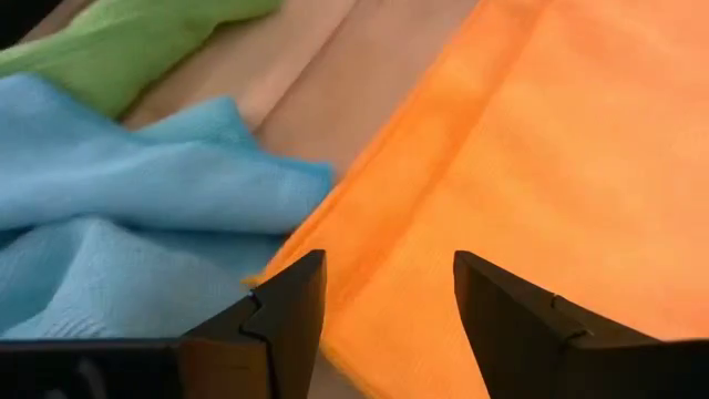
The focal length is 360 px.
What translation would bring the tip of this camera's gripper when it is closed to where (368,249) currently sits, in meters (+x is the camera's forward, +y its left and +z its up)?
(0.041, 0.006, -0.001)

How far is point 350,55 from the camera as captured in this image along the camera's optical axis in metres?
0.18

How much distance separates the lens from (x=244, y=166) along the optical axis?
146mm

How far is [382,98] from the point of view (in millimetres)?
171

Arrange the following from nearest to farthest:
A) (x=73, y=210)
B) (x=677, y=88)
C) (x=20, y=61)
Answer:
(x=73, y=210)
(x=20, y=61)
(x=677, y=88)

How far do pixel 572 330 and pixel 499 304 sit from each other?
0.02m

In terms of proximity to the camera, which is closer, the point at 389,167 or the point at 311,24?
the point at 389,167

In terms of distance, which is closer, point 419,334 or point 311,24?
point 419,334

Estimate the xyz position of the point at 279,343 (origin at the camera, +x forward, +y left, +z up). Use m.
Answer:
(0.064, 0.014, -0.025)

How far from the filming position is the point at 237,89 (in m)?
0.17

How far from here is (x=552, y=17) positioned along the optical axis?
0.18 metres

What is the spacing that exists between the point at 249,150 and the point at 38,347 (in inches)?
4.89

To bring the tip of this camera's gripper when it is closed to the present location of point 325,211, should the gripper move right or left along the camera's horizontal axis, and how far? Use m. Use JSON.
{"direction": "left", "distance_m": 0.024}

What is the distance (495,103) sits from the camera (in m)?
0.17

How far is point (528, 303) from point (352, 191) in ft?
0.31

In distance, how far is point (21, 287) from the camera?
0.12 meters

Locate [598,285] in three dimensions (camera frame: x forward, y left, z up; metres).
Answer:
(0.145, -0.099, -0.034)

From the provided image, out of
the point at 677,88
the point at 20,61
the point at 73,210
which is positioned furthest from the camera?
the point at 677,88

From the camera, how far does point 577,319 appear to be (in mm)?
64

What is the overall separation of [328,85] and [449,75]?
0.06 m

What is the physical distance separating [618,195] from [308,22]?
0.548 ft

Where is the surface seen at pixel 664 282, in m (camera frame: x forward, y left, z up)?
(0.145, -0.125, -0.032)

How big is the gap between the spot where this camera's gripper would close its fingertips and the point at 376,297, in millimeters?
42

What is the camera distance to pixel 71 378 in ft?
0.12

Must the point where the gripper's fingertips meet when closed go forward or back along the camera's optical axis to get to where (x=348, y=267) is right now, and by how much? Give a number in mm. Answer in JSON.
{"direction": "forward", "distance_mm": 39}

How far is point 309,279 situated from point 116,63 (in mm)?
139
